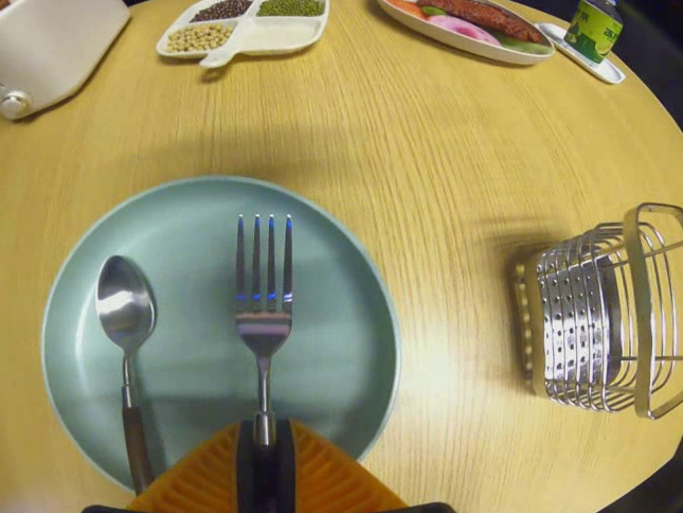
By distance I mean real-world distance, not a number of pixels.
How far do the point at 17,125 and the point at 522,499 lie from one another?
0.627 m

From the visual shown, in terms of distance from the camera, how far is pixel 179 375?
0.167 m

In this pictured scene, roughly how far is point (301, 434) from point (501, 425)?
0.409 feet

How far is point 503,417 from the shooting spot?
0.552 ft

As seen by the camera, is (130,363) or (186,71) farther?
(186,71)

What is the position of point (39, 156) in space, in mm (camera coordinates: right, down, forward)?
(-281, -126, 229)

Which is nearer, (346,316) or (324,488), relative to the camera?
(324,488)

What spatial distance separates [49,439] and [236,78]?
0.366 m

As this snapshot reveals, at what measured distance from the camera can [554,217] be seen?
21.0cm

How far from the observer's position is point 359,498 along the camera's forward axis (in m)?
0.079

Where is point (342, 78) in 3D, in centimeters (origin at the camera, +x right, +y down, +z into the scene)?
(0.9, -16.4, 24.6)

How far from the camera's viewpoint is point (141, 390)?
0.162m

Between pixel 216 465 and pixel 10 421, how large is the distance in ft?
0.797

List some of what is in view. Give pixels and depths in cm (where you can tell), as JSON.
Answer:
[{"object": "steel fork", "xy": [265, 325]}, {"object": "pale green plate", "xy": [336, 365], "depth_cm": 17.2}, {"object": "steel spoon", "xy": [126, 313], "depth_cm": 16.8}, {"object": "green can", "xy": [593, 24]}, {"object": "white toaster", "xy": [39, 40]}, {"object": "wire cutlery holder", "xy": [615, 321]}]

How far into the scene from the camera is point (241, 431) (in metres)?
0.118

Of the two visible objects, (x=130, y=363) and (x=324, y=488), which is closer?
(x=324, y=488)

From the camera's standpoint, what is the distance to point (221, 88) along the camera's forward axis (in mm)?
245

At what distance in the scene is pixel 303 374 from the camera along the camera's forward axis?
170 millimetres
